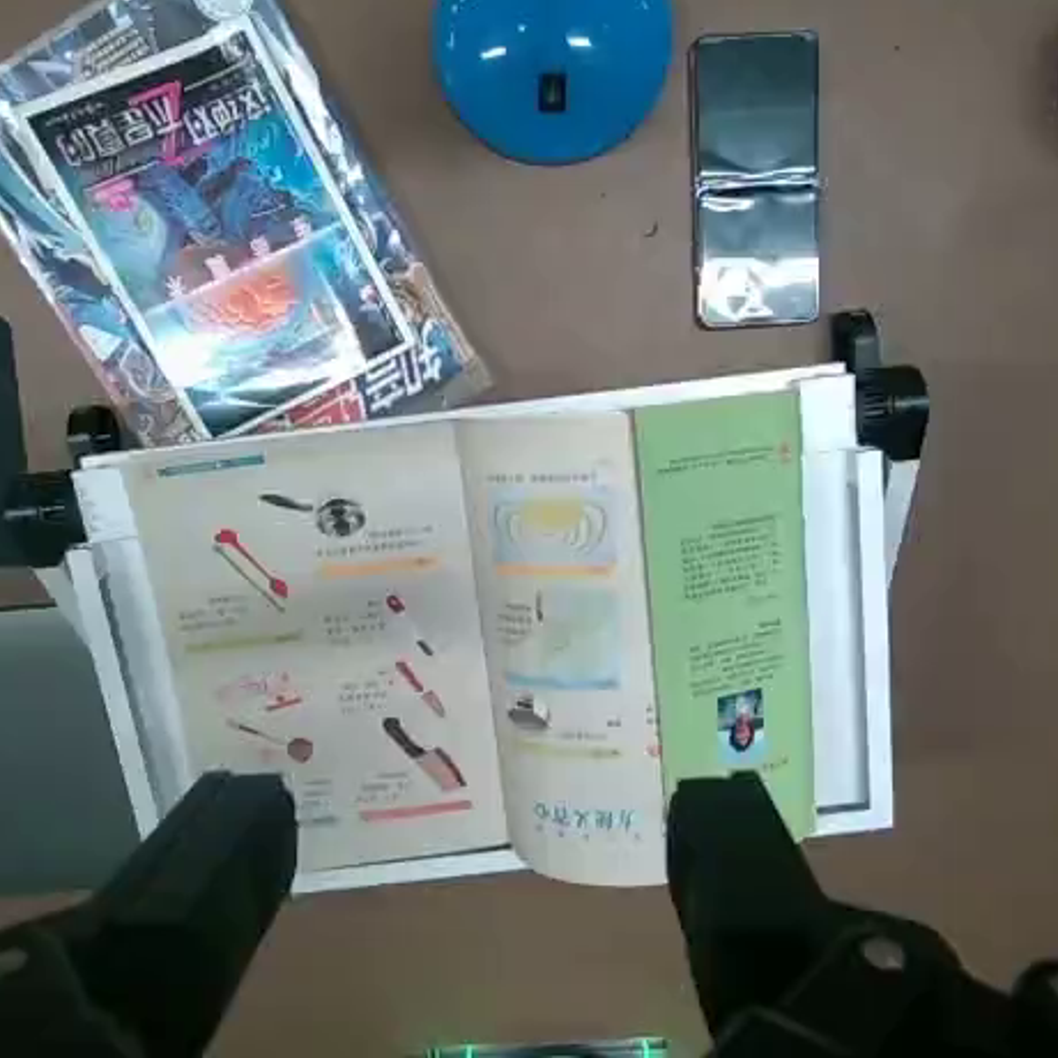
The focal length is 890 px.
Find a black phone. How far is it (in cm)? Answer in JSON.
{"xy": [757, 173], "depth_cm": 53.0}
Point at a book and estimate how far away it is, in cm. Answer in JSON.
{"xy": [488, 622], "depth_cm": 45.4}
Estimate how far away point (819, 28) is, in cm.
51.7
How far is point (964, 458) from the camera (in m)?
0.574
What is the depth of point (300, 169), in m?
0.521
